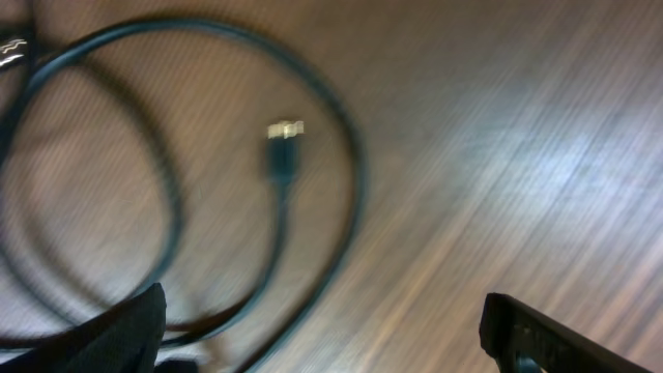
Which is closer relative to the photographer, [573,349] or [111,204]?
[573,349]

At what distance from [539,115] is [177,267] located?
0.20 metres

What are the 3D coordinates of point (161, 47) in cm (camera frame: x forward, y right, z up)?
(15.3, -7.7, 6.3)

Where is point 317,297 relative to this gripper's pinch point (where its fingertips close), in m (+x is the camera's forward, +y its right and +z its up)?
(0.079, -0.005, -0.023)

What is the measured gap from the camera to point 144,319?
84 mm

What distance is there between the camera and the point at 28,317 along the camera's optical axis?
0.16 meters

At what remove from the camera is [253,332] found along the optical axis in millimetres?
172

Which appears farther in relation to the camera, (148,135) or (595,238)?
(595,238)

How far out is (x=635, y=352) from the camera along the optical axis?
19.9cm

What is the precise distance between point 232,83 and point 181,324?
0.12 meters

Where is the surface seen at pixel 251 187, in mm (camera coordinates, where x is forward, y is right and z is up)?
(164, -38, -1)

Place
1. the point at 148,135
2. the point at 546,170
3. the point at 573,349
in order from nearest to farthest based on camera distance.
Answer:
the point at 573,349 → the point at 148,135 → the point at 546,170

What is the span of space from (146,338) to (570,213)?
20.8cm

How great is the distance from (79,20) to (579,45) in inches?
9.63

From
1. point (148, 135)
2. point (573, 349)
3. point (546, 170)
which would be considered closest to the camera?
point (573, 349)

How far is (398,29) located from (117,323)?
161mm

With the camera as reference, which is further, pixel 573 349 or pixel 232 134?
pixel 232 134

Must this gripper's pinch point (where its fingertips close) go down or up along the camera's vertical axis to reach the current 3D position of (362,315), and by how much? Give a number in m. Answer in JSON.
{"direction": "down", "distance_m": 0.034}

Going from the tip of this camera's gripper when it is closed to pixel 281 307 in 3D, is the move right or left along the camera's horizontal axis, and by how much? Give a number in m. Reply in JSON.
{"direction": "left", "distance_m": 0.024}

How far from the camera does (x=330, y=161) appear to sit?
167 mm

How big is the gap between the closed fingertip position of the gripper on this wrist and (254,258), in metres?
0.08

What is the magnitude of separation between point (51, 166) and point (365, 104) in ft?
0.49

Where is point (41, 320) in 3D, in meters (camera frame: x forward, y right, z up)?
(0.160, -0.138, -0.065)

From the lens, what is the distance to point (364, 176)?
170 mm

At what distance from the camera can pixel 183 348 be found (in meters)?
0.17

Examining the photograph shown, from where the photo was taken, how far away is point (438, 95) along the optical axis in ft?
0.56

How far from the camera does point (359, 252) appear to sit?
17.4cm
